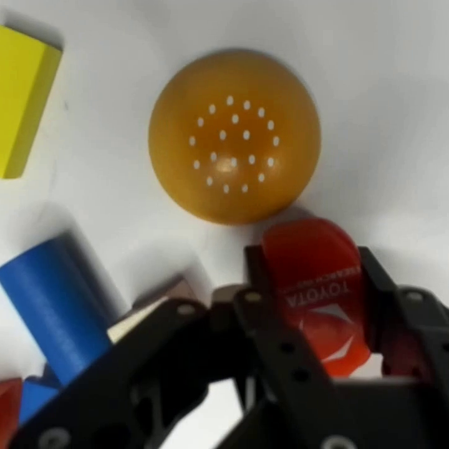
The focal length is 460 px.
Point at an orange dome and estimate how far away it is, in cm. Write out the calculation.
Pixel: (233, 125)
Endpoints: (234, 50), (234, 223)
Size in pixels = 223 − 50 = 173 px
Real size ≈ 6.7 cm
Distance from the camera = focal length × real size ÷ size in pixels = 460 × 6.7 ÷ 173 = 17.8 cm
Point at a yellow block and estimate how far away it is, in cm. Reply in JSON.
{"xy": [14, 61], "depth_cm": 17.8}
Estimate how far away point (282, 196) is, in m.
0.179
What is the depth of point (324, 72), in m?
0.187
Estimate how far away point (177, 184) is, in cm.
17.9
